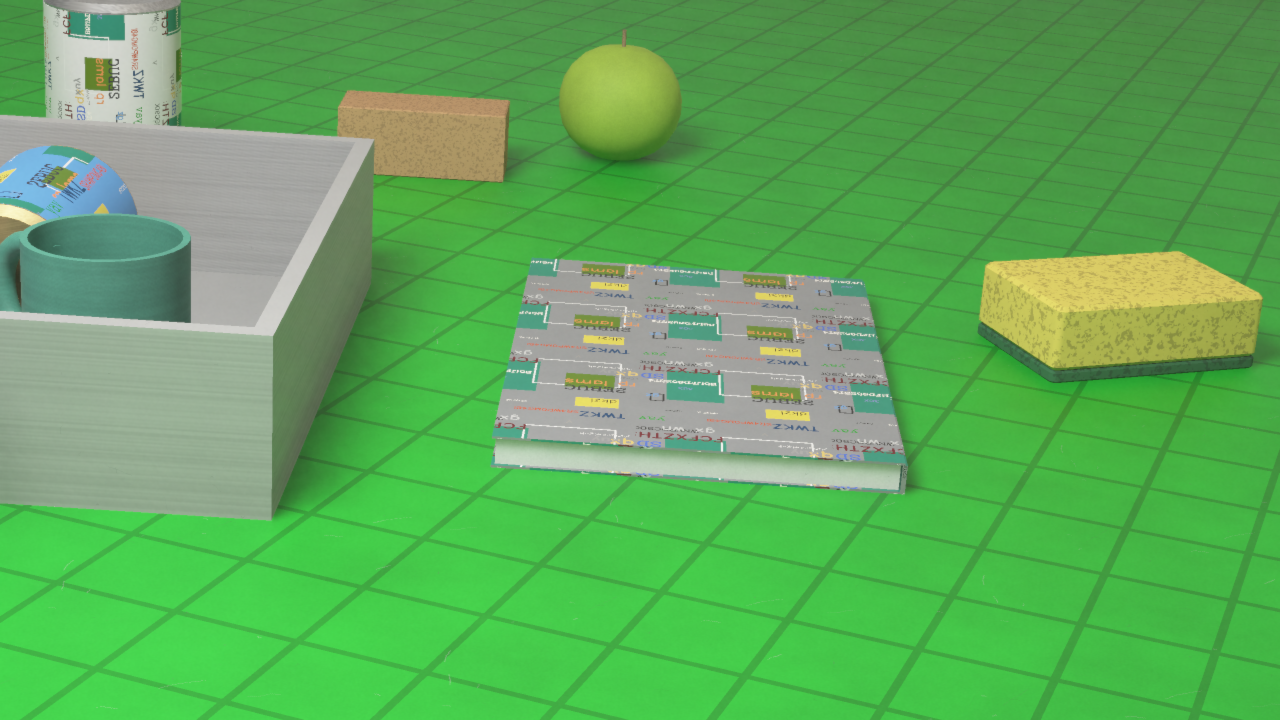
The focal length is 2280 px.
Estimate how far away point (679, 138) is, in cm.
148.0
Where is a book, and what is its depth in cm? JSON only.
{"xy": [698, 378], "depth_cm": 101.4}
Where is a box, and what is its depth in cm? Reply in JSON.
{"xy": [430, 134], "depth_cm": 134.1}
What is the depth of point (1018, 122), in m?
1.583
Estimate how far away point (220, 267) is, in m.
1.147
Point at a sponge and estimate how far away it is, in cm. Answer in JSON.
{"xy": [1118, 316], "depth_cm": 107.8}
